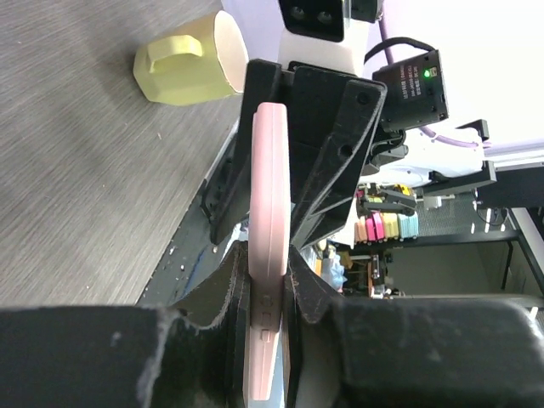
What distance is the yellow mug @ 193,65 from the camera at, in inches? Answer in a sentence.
The z-distance from the camera to the yellow mug @ 193,65 is 12.8 in.

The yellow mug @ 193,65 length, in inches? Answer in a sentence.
Physically, the yellow mug @ 193,65 is about 4.9 in in length.

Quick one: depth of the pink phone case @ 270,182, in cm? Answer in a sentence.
From where the picture was taken, the pink phone case @ 270,182 is about 10.1 cm away.

